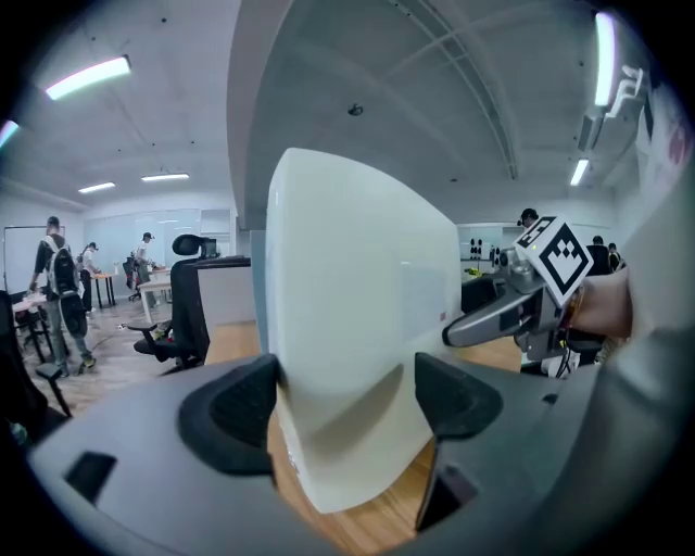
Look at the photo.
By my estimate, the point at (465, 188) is 398.9 cm from the camera.
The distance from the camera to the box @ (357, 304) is 8.5 cm.
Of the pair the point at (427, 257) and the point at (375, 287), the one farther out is the point at (427, 257).
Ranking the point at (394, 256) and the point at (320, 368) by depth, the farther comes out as the point at (394, 256).
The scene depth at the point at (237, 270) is 57.5 cm.
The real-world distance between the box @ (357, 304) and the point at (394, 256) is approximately 3.9 cm.
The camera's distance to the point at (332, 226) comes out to 8.0 cm.
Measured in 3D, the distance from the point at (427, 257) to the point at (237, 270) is 67.6 cm.
